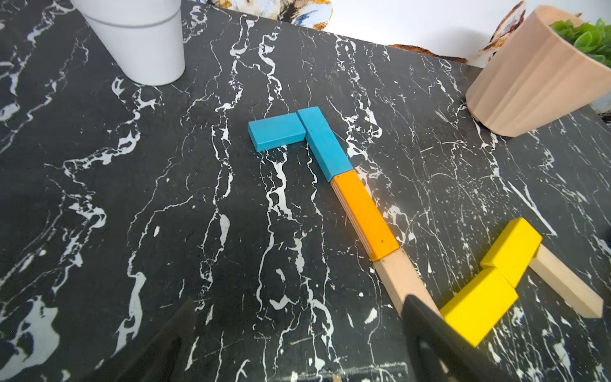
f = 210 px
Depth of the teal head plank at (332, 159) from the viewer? approximately 9 inches
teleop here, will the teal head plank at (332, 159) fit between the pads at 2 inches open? yes
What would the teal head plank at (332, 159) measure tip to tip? approximately 3 inches
